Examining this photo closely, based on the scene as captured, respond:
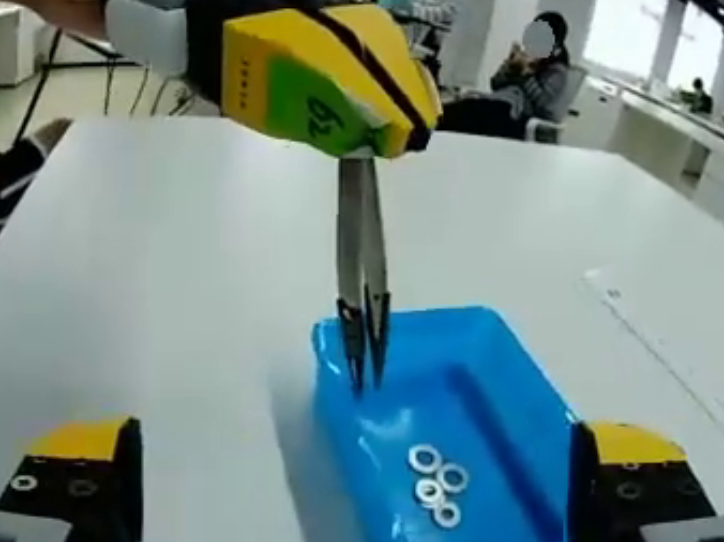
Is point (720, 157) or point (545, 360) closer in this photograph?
point (545, 360)

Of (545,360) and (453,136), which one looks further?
(453,136)

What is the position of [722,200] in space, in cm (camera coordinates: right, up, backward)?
(198.0, 32.5, -187.8)

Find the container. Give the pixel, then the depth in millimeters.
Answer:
[498,408], 270 millimeters

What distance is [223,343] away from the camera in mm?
289

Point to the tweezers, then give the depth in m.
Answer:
(360, 262), 0.119 m

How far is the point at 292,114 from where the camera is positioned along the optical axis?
9.7 centimetres

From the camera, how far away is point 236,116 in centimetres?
10.5

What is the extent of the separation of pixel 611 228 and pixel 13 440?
69.6 cm

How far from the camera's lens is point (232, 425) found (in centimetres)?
24.0

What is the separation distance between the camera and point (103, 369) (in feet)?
0.804

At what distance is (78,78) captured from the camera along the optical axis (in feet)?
10.462

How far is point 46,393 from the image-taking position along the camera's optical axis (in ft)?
0.711

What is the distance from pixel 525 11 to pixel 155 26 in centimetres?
445.4

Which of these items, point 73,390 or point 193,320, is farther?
point 193,320

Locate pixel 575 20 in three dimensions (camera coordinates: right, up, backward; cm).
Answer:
(210.7, 239.2, -356.7)

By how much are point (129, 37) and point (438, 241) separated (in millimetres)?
382

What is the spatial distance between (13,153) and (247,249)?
2.190ft

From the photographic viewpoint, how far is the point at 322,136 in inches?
3.81
